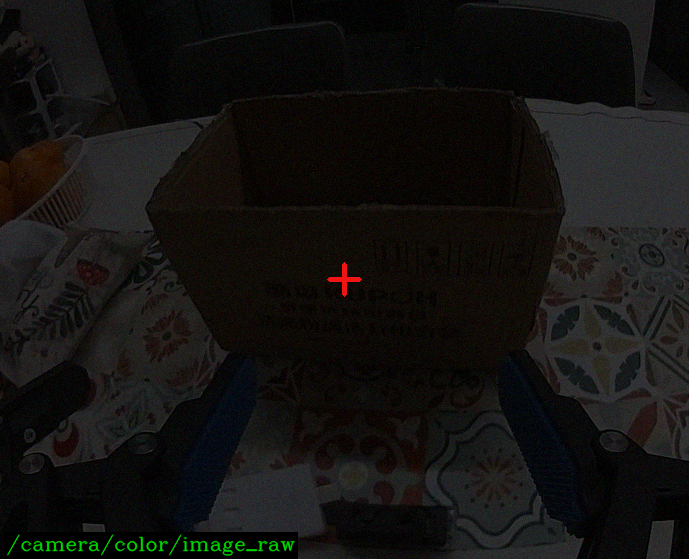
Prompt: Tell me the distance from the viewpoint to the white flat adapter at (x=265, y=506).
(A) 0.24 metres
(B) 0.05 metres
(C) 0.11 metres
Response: A

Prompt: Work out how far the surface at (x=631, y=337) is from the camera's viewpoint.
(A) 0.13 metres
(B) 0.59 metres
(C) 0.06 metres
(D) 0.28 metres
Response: D

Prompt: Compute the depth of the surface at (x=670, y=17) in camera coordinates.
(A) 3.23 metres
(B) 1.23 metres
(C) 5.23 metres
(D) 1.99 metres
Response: D

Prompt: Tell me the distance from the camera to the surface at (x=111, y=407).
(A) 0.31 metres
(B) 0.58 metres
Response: A

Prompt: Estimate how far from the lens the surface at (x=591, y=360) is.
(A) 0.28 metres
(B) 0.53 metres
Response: A

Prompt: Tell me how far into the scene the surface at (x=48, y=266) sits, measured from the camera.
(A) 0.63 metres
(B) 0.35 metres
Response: B

